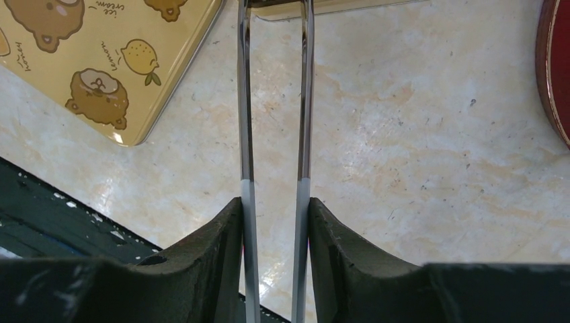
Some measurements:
Query: Please determine how far apart the spot at pixel (553, 221) and the spot at pixel (206, 44) are. Answer in cm. No need to be exact. Return JSON.
Result: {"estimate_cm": 35}
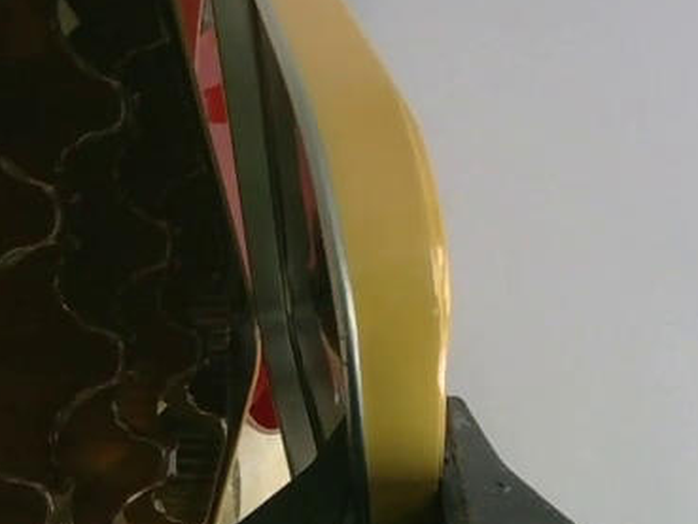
Query: Please determine how far apart the spot at pixel (193, 186) and the spot at pixel (358, 481) are. Answer in cm. No need to be exact. Return JSON.
Result: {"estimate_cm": 17}
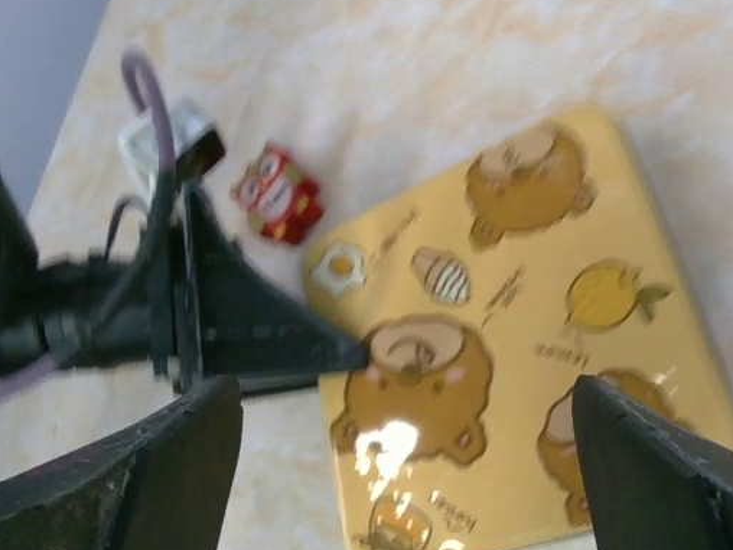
Query: Please determine how far apart the spot at pixel (68, 339) and the spot at pixel (12, 360) are. Answer in cm. No need to be exact. Return JSON.
Result: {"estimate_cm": 3}
